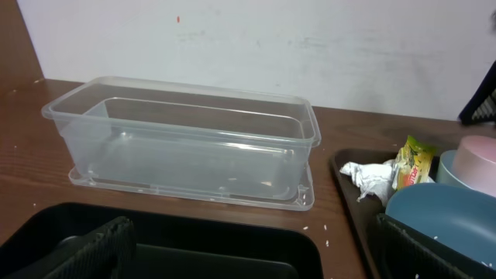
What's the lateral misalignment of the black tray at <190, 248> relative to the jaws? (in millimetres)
61 to the left
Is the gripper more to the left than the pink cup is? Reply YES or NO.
YES
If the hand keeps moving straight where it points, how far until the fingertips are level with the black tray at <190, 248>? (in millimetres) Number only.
113
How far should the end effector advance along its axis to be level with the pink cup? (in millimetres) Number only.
192
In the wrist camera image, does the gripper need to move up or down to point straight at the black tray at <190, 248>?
down
